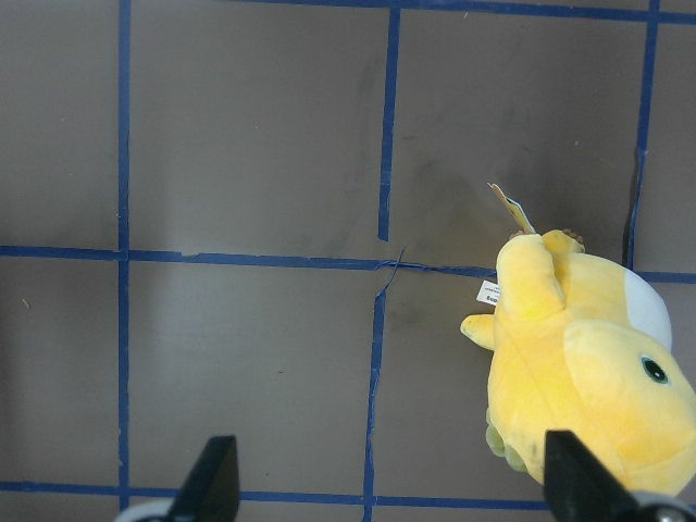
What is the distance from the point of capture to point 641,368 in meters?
0.285

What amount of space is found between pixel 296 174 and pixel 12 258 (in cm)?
27.8

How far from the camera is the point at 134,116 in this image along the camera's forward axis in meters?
0.461

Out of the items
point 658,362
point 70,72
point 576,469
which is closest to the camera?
point 576,469

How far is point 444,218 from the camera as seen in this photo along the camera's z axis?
470 millimetres

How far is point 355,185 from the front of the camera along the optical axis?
0.467m

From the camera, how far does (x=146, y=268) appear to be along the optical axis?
0.474 metres

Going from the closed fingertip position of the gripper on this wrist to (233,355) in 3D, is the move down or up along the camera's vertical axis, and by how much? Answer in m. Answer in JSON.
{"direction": "down", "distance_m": 0.030}

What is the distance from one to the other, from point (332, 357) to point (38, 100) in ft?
1.178

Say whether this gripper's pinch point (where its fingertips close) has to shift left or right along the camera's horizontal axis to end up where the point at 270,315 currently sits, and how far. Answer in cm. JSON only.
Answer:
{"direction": "left", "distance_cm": 8.7}

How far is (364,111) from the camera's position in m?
0.461

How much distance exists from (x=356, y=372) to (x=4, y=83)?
1.376ft

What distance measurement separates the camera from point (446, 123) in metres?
0.463

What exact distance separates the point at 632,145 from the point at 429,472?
1.196 ft

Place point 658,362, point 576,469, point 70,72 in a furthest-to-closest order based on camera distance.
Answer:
point 70,72 → point 658,362 → point 576,469

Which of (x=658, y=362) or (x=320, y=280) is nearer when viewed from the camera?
(x=658, y=362)

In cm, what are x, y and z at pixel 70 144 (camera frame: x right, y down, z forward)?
(-25.7, -10.9, 46.3)

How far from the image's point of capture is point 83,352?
481mm

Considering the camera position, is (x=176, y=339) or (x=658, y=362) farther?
(x=176, y=339)

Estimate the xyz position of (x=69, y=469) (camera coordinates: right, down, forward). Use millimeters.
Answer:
(-274, 202, 491)

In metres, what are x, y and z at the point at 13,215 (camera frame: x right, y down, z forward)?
(-0.313, -0.044, 0.468)

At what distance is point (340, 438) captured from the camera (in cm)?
48.9

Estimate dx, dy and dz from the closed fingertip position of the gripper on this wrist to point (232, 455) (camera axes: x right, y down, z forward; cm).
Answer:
(-4.5, -0.4, -2.1)

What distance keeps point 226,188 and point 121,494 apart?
0.317 metres

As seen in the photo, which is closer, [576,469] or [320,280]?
[576,469]

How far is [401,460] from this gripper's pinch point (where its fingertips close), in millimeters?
359

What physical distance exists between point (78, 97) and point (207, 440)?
0.343m
